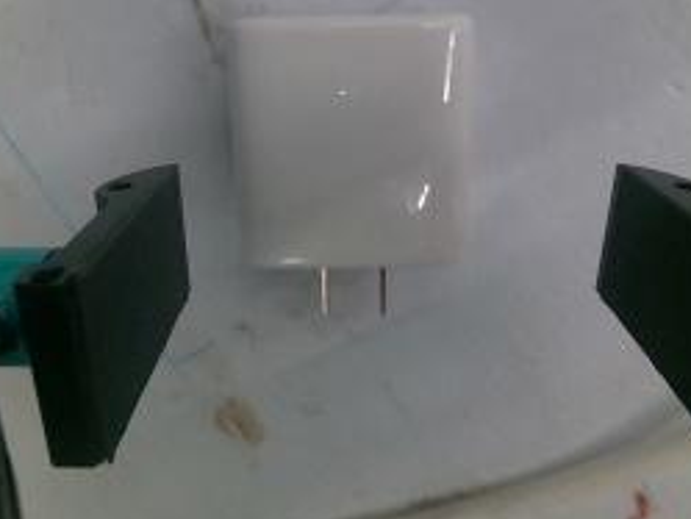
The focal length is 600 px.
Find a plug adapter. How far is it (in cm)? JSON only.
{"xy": [351, 84], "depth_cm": 10.9}
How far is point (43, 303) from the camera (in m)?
0.07
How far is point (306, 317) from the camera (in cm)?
15.1
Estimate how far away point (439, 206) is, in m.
0.11
